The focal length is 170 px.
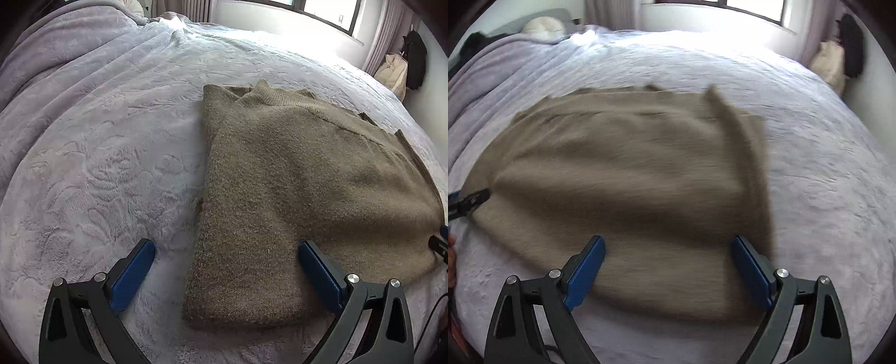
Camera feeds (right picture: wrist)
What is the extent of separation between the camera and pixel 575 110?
0.211 metres

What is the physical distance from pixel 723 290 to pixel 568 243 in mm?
118

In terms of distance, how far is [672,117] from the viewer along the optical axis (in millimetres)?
192

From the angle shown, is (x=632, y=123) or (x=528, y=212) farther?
(x=632, y=123)

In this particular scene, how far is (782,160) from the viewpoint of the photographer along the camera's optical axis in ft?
0.555

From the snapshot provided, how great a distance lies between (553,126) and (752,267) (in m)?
0.270

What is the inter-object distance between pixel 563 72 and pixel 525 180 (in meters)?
0.513

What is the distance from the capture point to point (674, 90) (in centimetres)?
25.8

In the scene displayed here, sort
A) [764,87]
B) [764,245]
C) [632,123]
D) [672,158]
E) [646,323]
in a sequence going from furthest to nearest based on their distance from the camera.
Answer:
[764,87]
[632,123]
[672,158]
[764,245]
[646,323]

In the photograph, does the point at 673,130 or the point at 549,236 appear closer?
the point at 549,236

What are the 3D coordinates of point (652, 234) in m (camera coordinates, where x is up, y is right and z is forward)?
(-0.032, -0.010, 0.121)

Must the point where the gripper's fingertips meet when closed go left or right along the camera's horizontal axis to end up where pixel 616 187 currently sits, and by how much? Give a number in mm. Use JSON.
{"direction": "left", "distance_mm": 41}

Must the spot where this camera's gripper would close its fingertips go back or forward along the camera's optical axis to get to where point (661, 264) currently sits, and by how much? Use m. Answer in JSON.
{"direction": "back", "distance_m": 0.021}

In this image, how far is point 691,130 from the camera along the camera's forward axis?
17.6 centimetres

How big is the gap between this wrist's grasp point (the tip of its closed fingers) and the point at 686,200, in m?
0.032

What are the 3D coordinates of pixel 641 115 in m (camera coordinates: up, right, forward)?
(0.091, -0.031, 0.197)

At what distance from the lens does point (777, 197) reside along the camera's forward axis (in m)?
0.141

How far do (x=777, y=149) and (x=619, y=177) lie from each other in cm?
18.6

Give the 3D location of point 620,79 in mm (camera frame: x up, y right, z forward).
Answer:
(224, -94, 289)

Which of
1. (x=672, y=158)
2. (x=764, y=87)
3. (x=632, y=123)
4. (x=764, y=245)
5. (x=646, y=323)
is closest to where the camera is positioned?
(x=646, y=323)

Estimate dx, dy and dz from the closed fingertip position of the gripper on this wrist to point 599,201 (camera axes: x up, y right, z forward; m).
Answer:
(0.027, -0.055, 0.000)

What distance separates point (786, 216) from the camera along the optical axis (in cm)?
12.9

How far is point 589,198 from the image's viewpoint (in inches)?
5.12

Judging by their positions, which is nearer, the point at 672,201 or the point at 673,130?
the point at 672,201

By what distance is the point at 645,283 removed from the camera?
0.100m

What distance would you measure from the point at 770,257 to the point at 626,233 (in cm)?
11.1

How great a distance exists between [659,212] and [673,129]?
9.7 cm
